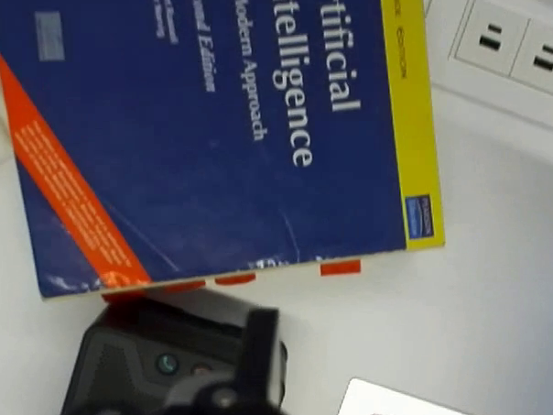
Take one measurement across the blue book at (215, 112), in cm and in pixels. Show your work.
Physical span: about 24.1 cm
Edge pixels: (12, 136), (429, 87)
Span in the image = sqrt((429 - 12)^2 + (136 - 87)^2) = 420 px
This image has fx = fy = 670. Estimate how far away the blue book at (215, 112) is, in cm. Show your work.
Depth = focal length * physical span / span in the image = 670 * 24.1 / 420 = 38.4 cm
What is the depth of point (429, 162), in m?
0.399
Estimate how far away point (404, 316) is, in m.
0.463
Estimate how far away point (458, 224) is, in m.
0.454
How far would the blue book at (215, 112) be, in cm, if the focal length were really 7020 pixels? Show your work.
Depth = focal length * physical span / span in the image = 7020 * 24.1 / 420 = 402.8 cm
